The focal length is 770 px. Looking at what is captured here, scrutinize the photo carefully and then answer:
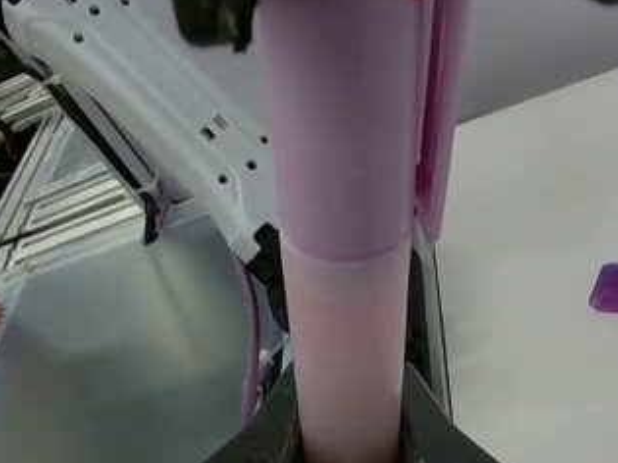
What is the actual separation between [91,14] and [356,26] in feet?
1.318

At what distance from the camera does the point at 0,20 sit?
0.443m

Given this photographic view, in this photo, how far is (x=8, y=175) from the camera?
1.303m

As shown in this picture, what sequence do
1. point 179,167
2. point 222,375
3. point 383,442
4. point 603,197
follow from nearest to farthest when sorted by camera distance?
point 383,442 < point 179,167 < point 603,197 < point 222,375

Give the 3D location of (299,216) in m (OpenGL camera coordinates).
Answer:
(-0.001, 0.001, -0.083)

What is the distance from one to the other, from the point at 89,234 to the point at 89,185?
0.116 meters

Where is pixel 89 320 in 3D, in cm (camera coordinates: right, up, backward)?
(-21.4, -8.8, -76.2)

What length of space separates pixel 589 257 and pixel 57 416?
0.465 m

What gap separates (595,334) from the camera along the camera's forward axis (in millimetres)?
477

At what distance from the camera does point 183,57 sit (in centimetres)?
44.6

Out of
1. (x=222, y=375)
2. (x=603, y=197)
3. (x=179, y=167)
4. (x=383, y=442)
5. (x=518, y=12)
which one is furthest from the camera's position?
(x=518, y=12)

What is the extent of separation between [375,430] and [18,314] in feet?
2.631

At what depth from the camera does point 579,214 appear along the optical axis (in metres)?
0.560

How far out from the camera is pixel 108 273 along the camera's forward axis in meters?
0.809

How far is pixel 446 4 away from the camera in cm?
7.2

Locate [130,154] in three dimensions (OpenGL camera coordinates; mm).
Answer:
(-183, 79, -812)

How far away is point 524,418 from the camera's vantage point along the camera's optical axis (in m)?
0.457

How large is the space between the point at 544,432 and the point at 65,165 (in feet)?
2.629

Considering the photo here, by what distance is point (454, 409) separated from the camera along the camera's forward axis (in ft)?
1.596

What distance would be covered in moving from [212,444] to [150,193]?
0.351 meters

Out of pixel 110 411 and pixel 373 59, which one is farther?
pixel 110 411

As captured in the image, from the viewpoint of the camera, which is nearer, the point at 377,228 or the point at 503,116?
the point at 377,228

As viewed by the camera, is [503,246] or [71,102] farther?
[71,102]
